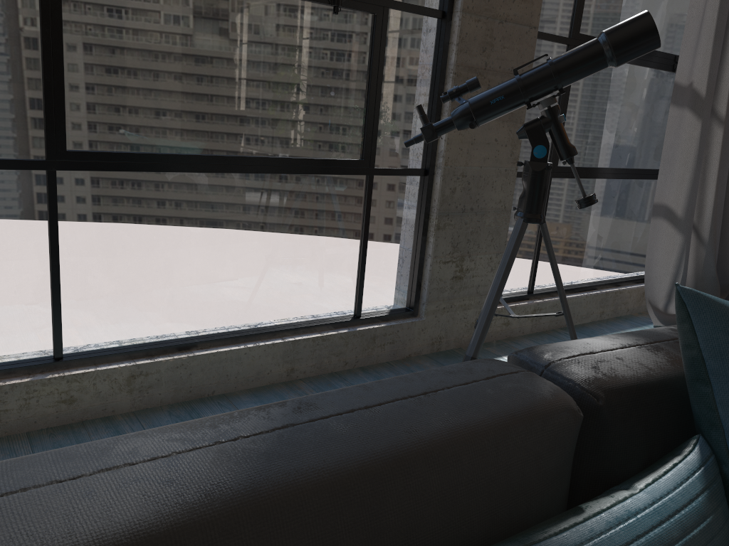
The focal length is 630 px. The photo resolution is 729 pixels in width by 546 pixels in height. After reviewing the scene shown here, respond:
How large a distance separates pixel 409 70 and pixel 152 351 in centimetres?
144

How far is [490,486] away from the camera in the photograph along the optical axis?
78 cm

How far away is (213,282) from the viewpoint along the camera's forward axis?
2.25 meters

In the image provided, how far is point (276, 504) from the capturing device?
62 centimetres

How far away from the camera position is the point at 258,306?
2376mm

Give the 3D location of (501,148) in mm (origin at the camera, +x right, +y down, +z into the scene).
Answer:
(606, -552, 2790)

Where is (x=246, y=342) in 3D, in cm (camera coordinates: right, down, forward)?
(-44, 26, 235)

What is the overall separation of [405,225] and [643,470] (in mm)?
1823

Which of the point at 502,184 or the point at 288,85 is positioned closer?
the point at 288,85

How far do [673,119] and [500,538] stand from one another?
10.1ft

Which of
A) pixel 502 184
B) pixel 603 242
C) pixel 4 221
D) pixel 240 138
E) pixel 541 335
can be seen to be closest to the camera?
pixel 4 221

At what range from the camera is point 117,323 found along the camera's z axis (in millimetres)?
2085

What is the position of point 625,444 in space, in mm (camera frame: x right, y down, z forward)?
(402, 265, 973)

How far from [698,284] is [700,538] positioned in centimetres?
314

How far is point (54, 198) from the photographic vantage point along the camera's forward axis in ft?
6.14

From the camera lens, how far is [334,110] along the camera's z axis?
234 centimetres

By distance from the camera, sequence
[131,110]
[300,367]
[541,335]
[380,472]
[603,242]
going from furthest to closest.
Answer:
1. [603,242]
2. [541,335]
3. [300,367]
4. [131,110]
5. [380,472]

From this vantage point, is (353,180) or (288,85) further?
(353,180)

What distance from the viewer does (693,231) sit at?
3.55 meters

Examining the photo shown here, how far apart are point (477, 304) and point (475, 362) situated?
2.01 meters

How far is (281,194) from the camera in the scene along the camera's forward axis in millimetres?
2310

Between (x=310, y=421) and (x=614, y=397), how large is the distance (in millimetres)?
494

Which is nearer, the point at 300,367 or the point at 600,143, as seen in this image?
the point at 300,367
